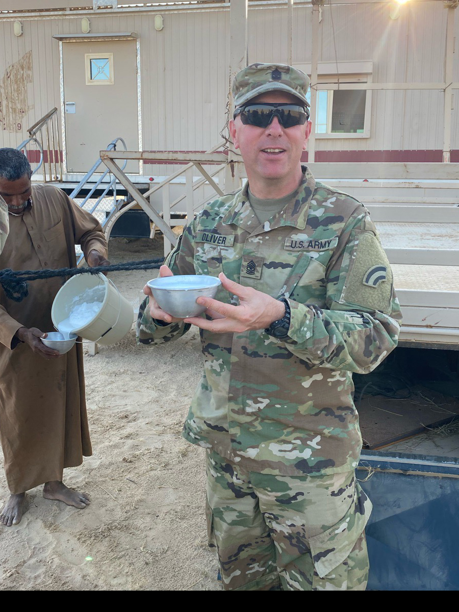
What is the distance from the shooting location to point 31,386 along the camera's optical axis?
2.69 metres

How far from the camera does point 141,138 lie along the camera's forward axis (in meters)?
9.29

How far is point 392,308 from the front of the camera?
4.78 feet

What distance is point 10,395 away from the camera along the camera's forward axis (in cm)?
267

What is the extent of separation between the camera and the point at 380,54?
8103mm

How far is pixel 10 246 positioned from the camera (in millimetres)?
2586

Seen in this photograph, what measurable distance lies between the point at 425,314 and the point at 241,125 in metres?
1.23

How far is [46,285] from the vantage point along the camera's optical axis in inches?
105

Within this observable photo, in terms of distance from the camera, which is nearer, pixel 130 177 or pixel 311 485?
pixel 311 485

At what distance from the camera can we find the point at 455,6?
5373 mm

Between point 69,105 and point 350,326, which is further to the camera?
point 69,105

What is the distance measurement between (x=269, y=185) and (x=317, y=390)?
63cm

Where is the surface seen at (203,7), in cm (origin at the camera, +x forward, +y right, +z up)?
(845, -44, 497)

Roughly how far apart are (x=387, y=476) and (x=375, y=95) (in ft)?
24.6

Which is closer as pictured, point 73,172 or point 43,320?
point 43,320

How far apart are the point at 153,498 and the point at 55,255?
57.1 inches

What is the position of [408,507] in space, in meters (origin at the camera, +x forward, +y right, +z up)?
(2.20, 0.75, -0.84)

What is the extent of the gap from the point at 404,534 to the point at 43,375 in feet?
6.04

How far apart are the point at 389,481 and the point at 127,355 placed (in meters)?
3.49

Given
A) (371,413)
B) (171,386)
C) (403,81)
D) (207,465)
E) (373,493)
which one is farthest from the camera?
(403,81)

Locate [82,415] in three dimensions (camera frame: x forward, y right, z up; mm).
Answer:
(2912, -801, -597)

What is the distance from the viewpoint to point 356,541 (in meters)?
1.64

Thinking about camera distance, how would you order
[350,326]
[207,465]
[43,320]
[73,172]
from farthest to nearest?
1. [73,172]
2. [43,320]
3. [207,465]
4. [350,326]
